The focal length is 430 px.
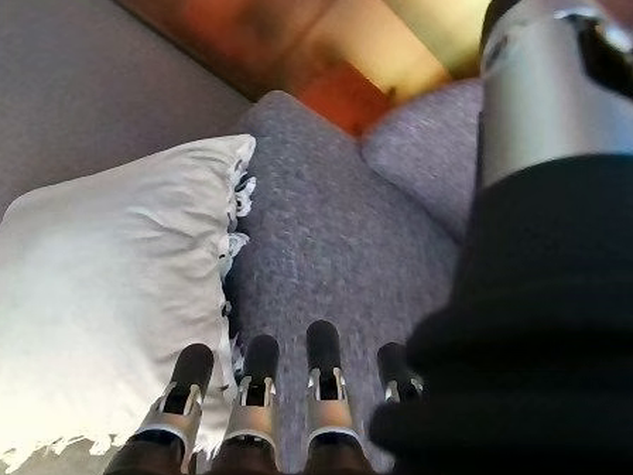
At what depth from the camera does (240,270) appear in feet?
1.761

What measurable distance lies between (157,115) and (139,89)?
2.73 inches

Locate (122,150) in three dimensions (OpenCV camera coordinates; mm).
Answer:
(-399, -179, 878)

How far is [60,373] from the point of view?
446 millimetres

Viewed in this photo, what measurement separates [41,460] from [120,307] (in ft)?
1.039

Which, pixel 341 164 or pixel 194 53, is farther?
pixel 194 53

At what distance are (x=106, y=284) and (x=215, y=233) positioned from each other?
132 millimetres

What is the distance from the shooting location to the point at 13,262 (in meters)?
0.540

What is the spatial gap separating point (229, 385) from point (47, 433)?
0.225m

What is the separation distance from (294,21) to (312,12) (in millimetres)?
52

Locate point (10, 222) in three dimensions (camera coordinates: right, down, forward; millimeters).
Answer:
(-450, -22, 618)

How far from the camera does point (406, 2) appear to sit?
1092 mm

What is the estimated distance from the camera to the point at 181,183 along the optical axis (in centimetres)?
52.2

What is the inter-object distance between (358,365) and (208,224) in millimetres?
242

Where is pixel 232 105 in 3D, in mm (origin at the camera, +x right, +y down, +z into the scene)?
(-232, -367, 1199)

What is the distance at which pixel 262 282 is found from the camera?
1.666 feet

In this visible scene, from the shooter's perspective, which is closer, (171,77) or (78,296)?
(78,296)

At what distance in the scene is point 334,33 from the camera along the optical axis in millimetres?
1145

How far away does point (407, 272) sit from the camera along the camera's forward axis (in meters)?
0.664

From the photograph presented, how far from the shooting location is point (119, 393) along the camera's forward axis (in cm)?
41.7

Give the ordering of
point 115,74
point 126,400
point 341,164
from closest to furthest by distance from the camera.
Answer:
point 126,400 → point 341,164 → point 115,74

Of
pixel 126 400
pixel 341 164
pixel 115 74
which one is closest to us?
pixel 126 400

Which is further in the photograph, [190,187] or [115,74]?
[115,74]
